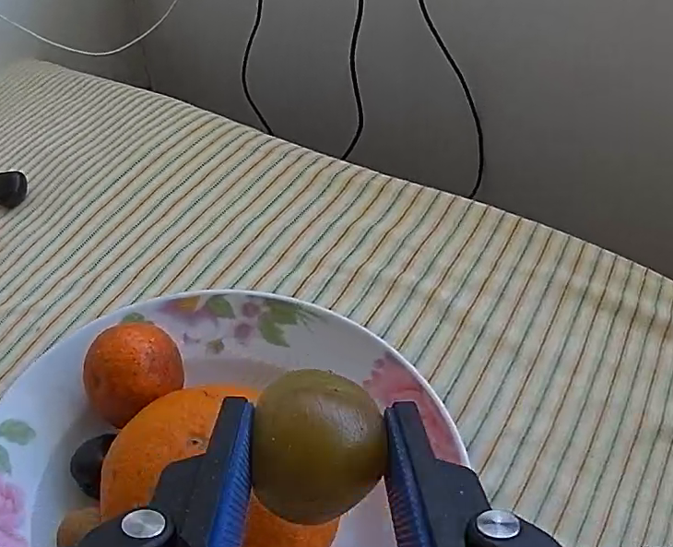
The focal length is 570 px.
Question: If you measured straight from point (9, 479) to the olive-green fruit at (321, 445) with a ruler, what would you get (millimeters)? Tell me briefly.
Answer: approx 137 millimetres

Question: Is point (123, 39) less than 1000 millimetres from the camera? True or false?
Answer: true

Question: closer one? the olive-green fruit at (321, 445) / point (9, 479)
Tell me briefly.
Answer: Looks like the olive-green fruit at (321, 445).

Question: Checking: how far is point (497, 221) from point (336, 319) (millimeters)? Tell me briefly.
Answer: Roughly 127 millimetres in a straight line.

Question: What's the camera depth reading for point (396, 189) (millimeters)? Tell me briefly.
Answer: Roughly 317 millimetres from the viewpoint.

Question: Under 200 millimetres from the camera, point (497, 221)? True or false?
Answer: false

